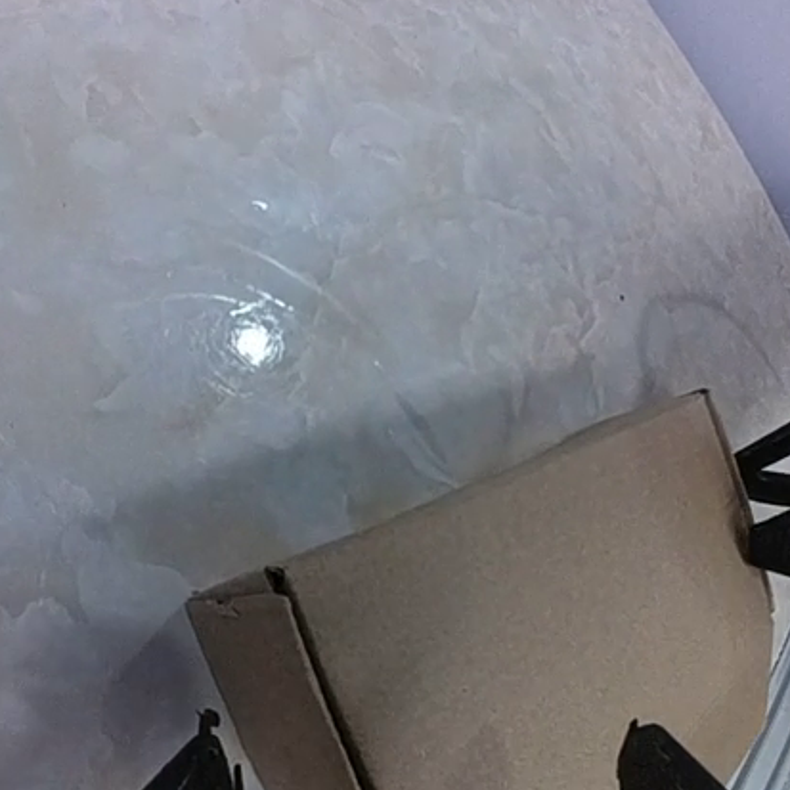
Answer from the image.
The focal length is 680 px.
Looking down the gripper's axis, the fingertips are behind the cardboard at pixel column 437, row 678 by 3.2 centimetres.
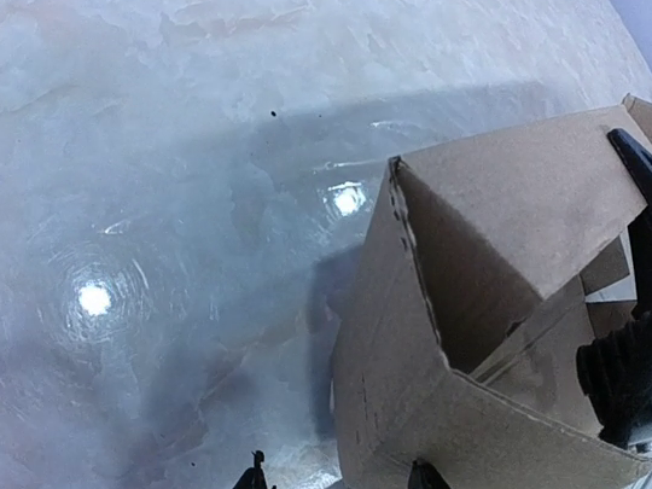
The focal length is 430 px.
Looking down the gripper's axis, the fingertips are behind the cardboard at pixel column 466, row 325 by 1.9 centimetres.
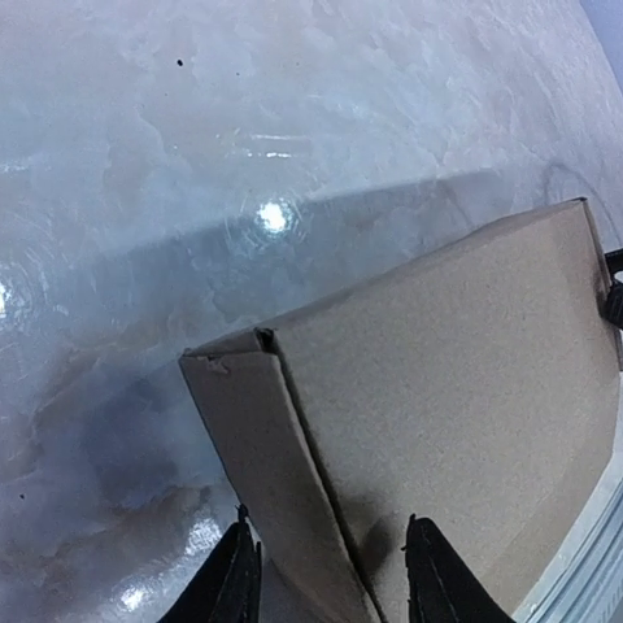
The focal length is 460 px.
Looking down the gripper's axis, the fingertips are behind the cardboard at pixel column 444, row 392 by 2.6 centimetres.
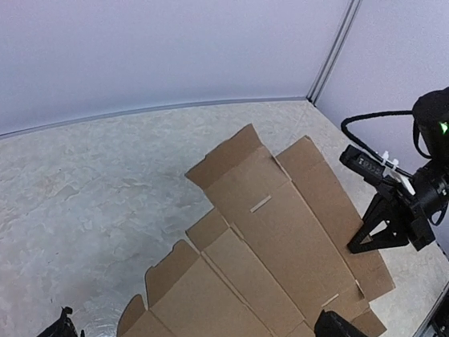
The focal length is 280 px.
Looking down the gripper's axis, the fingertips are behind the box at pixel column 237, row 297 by 16.1 centimetres.
